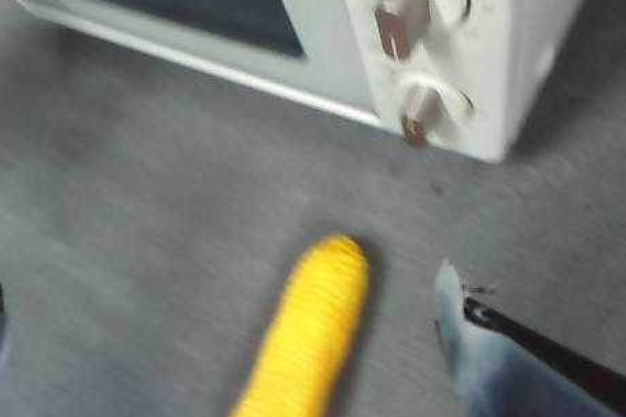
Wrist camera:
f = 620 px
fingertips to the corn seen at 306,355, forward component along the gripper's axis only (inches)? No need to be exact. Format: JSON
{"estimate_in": 5}
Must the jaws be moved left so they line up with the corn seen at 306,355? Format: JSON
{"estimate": false}
